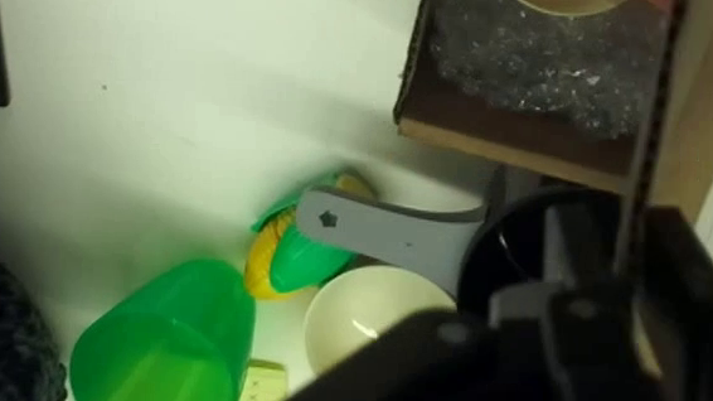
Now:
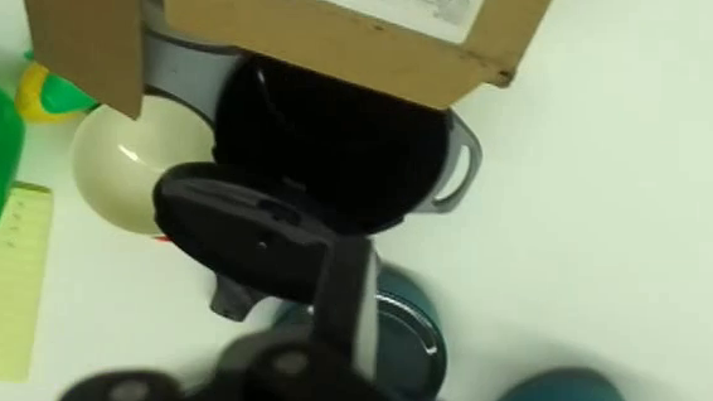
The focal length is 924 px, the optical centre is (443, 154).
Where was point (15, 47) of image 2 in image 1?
[242, 220]
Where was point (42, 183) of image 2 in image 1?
[275, 360]
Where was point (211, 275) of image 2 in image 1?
out of view
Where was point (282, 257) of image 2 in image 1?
out of view
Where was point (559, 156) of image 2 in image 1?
out of view
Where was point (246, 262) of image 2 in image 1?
out of view
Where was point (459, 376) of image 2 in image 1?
out of view
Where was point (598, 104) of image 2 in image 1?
out of view
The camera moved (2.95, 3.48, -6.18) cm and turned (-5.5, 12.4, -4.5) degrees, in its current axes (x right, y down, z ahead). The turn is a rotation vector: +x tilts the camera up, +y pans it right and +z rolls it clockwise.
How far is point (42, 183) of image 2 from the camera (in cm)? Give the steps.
Same point in image 1: (275, 360)
Lens distortion: small
Corrected for the turn = (275, 360) rotated by (5.5, -12.4, 4.5) degrees = (48, 256)
Shift in y = 256 − 183 = 73 px
Pixels from centre = 256 − 154 = 102 px
Depth = (focal length × move down − pixels from centre × move ahead) ÷ shift = (924 × 3.48 − 102 × (-6.18)) ÷ 73 = (3215.52 − (-630.36)) ÷ 73 = 3845.88 ÷ 73 = 52.7 cm
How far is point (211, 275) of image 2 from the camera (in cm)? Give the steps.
Same point in image 1: out of view, so can't triangulate
Depth ≈ 57.0 cm
